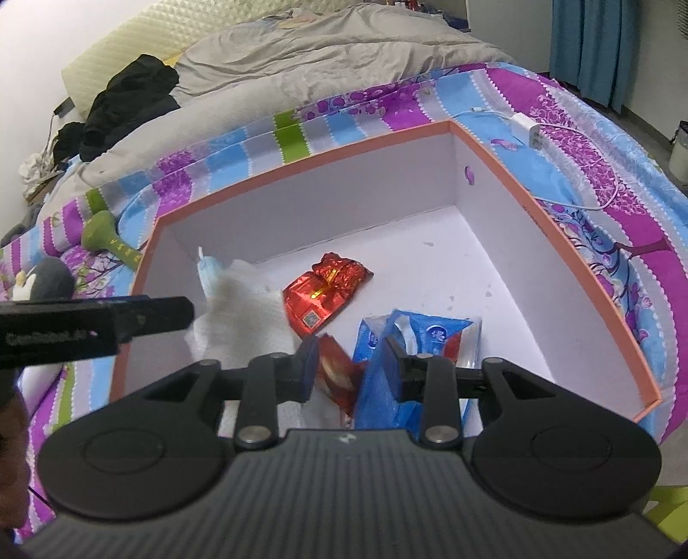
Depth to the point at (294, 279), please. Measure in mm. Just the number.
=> 355
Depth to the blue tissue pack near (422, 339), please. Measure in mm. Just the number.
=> 201
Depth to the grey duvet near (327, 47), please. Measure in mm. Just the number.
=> 700
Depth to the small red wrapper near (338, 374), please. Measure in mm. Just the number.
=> 216
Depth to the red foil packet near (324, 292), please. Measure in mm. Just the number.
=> 316
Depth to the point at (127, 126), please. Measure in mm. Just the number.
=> 733
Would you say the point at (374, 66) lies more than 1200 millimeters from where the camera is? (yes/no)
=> no
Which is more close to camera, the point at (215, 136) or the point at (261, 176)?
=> point at (261, 176)
